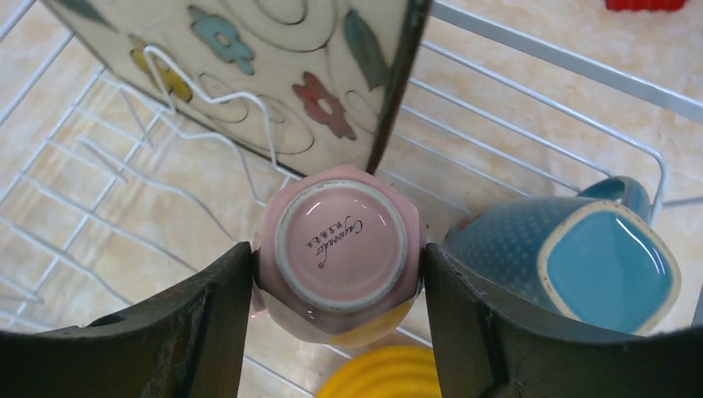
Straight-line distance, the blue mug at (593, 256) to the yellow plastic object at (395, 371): 12 cm.
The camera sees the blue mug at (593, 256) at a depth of 14 cm.
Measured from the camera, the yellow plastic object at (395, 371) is 20 cm away.
